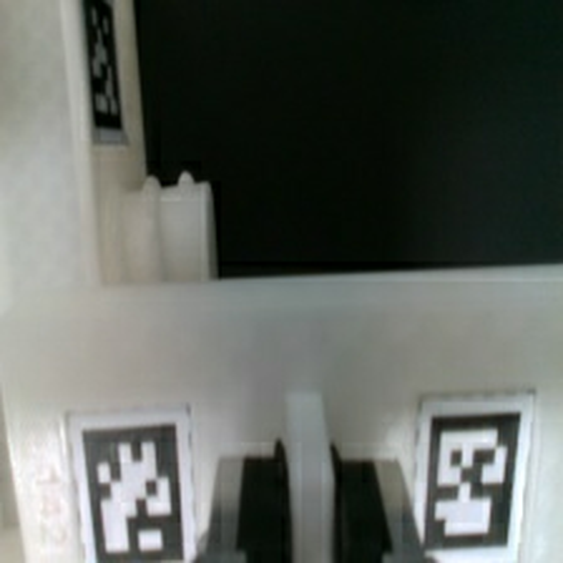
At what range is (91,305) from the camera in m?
0.078

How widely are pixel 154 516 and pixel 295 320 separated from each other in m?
0.038

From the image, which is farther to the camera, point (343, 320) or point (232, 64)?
point (232, 64)

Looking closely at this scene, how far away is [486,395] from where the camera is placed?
0.271 ft

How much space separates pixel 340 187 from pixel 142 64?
0.075 meters

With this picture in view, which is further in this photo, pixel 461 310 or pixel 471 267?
pixel 471 267

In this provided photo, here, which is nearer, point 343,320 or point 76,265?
point 343,320

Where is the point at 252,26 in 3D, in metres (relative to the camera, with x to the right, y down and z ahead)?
(-0.012, -0.050, 0.140)

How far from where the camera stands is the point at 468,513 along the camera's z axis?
8.6 cm

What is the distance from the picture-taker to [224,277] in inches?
5.88

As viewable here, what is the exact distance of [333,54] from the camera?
0.142 meters

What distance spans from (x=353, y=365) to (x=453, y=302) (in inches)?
0.86

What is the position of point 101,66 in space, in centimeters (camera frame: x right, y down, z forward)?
(-4.7, -3.0, 10.2)

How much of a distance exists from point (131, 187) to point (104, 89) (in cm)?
1.7

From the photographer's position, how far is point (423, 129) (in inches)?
5.79

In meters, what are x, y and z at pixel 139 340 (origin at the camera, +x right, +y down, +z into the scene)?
(-0.029, 0.007, 0.079)

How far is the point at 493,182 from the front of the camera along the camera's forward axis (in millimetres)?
151

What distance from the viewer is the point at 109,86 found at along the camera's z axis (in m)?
0.107

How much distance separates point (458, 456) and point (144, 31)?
12.3cm

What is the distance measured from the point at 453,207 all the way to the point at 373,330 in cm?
8.6

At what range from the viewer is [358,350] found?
8.1cm
